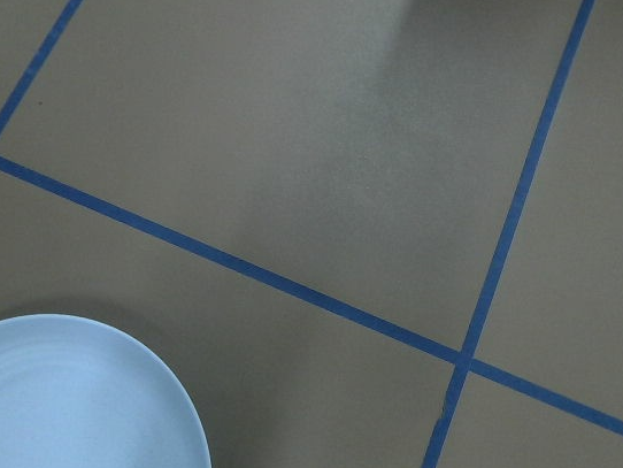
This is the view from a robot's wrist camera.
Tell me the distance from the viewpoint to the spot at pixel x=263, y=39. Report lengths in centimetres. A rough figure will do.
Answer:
44 centimetres
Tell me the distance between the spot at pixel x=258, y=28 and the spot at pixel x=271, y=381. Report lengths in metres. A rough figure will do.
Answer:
0.29 metres
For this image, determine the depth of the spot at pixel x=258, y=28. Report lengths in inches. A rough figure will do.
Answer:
18 inches
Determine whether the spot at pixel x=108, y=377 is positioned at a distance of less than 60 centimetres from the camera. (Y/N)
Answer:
Y
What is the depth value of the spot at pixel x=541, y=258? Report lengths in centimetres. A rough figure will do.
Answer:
42 centimetres
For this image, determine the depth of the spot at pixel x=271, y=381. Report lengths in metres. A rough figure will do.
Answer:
0.38 metres
